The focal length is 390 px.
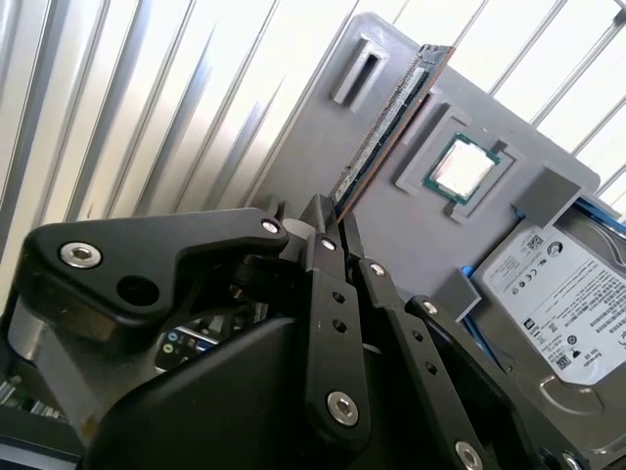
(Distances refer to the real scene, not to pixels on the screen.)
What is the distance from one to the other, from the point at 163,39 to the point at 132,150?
7.2cm

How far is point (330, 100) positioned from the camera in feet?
0.78

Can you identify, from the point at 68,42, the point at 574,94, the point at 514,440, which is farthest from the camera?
the point at 574,94

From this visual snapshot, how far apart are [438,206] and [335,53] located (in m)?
0.12

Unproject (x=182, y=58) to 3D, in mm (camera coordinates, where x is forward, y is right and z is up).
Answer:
(227, -76, 104)

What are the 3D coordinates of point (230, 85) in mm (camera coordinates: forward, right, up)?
(234, -50, 90)

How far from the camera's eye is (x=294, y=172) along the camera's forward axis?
0.26 metres

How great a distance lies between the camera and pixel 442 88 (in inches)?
9.21

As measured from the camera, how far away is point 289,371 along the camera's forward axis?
73 millimetres

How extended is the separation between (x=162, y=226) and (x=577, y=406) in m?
0.22

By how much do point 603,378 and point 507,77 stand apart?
177 mm

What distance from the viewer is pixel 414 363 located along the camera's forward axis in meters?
0.08

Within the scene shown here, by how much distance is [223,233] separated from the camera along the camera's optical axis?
0.09m

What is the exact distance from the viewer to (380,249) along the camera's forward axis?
0.937 ft

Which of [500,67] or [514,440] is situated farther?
[500,67]

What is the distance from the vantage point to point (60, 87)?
0.23 m

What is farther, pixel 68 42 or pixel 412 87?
pixel 68 42

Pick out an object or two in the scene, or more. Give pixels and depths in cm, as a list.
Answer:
- small square silver CPU chip [462, 166]: 24.6 cm
- silver hard drive [558, 295]: 22.4 cm
- ram [385, 122]: 14.4 cm
- flat grey plastic holder tray [410, 249]: 28.7 cm
